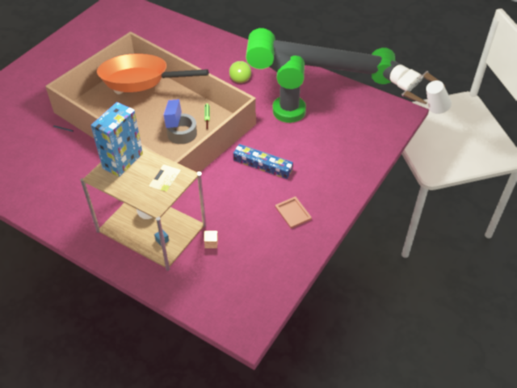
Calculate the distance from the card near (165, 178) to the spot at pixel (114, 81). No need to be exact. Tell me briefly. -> The distance is about 2 feet.
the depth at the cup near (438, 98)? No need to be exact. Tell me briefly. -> About 7 feet from the camera.
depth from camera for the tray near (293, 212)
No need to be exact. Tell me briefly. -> I'd say 7 feet.
